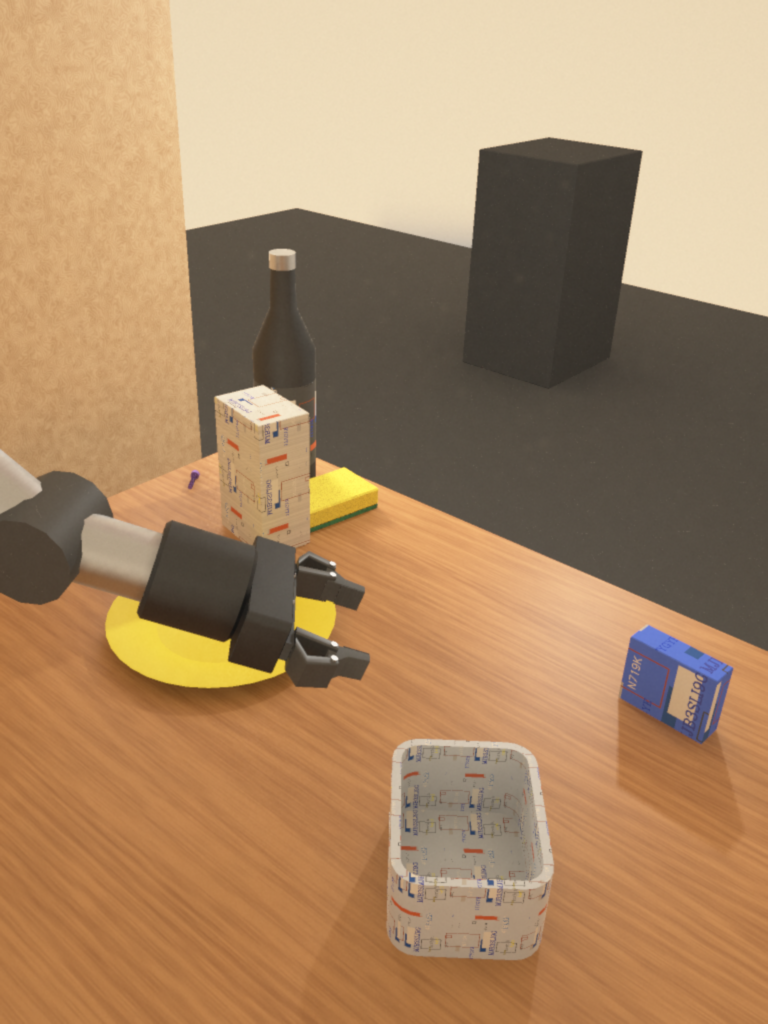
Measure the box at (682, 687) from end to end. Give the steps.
Real size: about 9.0 cm
Endpoints: (626, 659), (721, 708)
Size in pixels = sqrt((721 - 626)^2 + (708 - 659)^2) = 107 px
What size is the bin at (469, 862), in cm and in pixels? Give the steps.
Real size: about 15.0 cm
Endpoints: (466, 957), (475, 741)
Size in pixels = sqrt((475 - 466)^2 + (957 - 741)^2) = 216 px
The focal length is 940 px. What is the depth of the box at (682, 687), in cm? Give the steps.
Distance from the camera = focal length * real size / size in pixels = 940 * 9.0 / 107 = 79.1 cm
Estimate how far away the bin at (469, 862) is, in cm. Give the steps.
Distance from the camera = focal length * real size / size in pixels = 940 * 15.0 / 216 = 65.3 cm
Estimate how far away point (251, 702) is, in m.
0.854
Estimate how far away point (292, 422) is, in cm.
100.5
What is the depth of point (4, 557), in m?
0.588
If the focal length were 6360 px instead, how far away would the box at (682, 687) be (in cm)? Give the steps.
Distance from the camera = focal length * real size / size in pixels = 6360 * 9.0 / 107 = 535.0 cm
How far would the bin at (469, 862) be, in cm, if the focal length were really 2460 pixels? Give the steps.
Distance from the camera = focal length * real size / size in pixels = 2460 * 15.0 / 216 = 170.8 cm
